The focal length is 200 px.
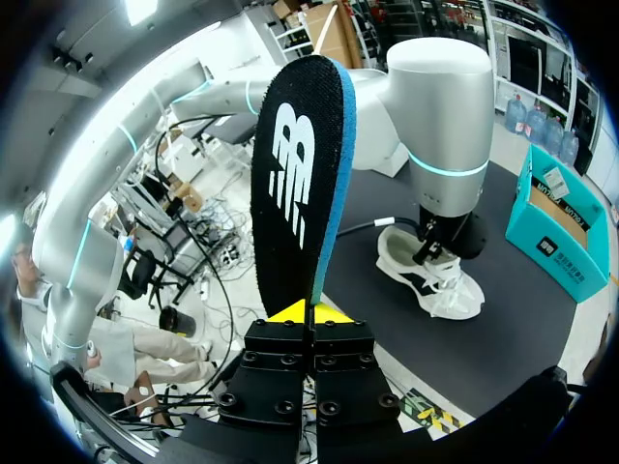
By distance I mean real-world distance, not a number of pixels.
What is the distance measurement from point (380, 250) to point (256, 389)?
408 mm

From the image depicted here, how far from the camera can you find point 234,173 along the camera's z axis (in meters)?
2.715

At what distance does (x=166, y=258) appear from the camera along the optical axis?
1.614 metres

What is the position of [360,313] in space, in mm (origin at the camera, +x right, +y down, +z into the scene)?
(113, 198, 435)

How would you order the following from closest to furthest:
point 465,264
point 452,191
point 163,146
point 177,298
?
point 452,191, point 465,264, point 177,298, point 163,146

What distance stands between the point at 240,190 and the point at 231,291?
129.5 centimetres

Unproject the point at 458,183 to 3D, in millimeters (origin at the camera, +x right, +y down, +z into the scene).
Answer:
(147, -45, 162)

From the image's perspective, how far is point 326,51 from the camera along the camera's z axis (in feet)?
8.132

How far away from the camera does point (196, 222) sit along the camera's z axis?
6.783 ft

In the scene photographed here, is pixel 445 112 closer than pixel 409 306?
Yes

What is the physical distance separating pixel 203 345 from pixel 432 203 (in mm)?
1797

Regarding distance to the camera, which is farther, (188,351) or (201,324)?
(201,324)

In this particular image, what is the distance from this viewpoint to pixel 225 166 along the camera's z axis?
2962 millimetres

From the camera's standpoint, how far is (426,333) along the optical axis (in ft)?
1.147

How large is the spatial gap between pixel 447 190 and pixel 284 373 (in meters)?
0.210

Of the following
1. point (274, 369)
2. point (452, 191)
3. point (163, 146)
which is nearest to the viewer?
point (274, 369)

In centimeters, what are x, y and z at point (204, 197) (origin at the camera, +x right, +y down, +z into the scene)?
(-155.8, -44.4, 269.3)

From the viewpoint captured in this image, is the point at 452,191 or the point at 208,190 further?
the point at 208,190

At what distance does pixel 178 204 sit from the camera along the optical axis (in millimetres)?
2050

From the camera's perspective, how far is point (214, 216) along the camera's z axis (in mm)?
2097

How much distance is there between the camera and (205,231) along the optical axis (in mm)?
1954

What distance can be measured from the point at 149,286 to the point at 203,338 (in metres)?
1.280

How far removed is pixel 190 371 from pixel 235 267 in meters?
0.992
